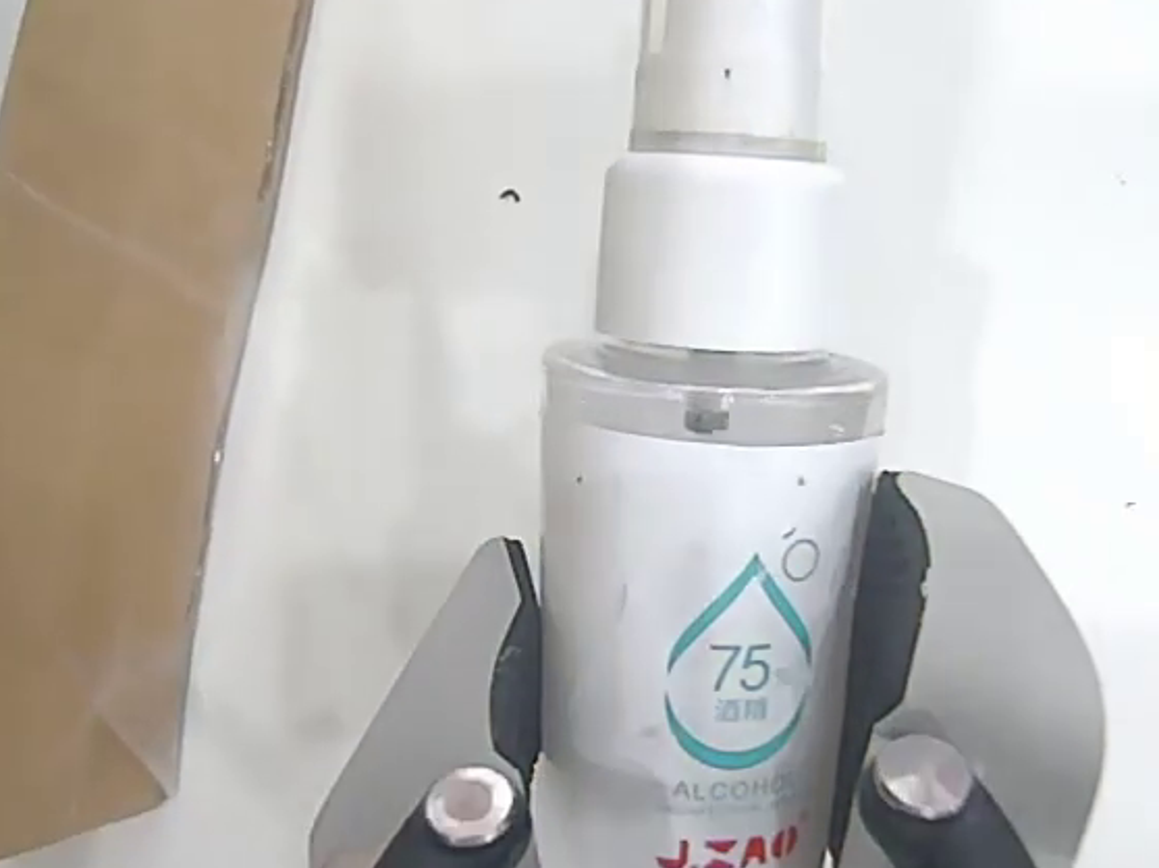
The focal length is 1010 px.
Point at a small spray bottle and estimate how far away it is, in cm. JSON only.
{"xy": [713, 445], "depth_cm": 10.2}
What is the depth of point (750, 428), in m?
0.101
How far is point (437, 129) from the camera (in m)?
0.207
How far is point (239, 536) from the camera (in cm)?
21.7
